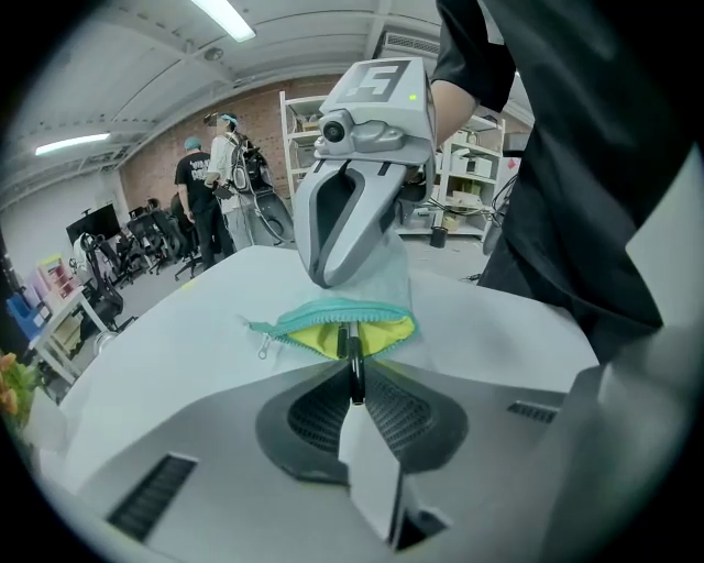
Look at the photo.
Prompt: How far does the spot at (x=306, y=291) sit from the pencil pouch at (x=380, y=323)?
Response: Roughly 13.7cm.

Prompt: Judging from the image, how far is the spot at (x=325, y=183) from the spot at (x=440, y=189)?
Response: Roughly 264.1cm.

